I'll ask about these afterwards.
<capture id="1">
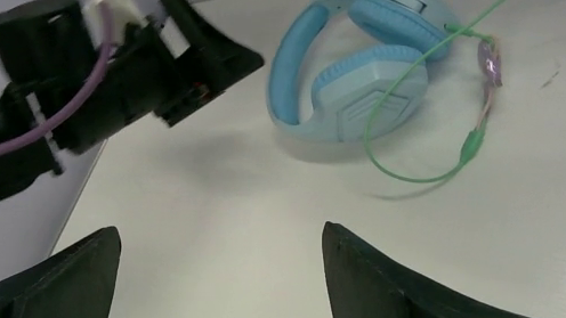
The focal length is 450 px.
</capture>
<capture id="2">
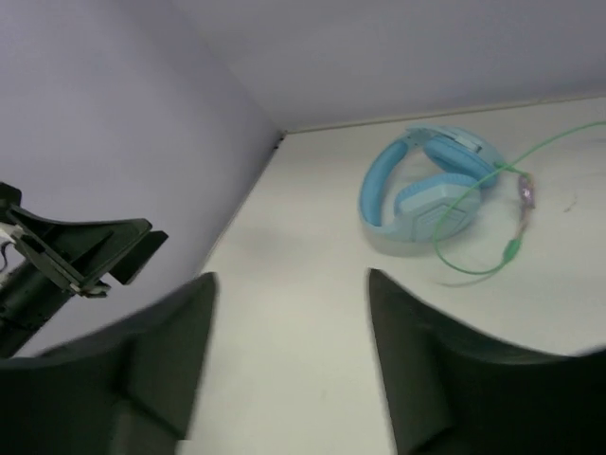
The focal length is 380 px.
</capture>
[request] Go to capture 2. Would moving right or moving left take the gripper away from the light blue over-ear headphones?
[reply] Left.
